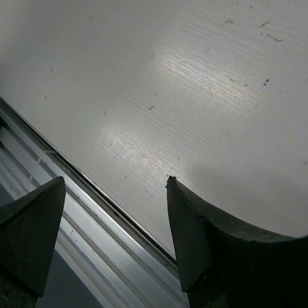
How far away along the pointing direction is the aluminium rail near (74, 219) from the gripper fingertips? 55 mm from the fingertips.
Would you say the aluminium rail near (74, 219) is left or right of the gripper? Left, as far as I can tell.
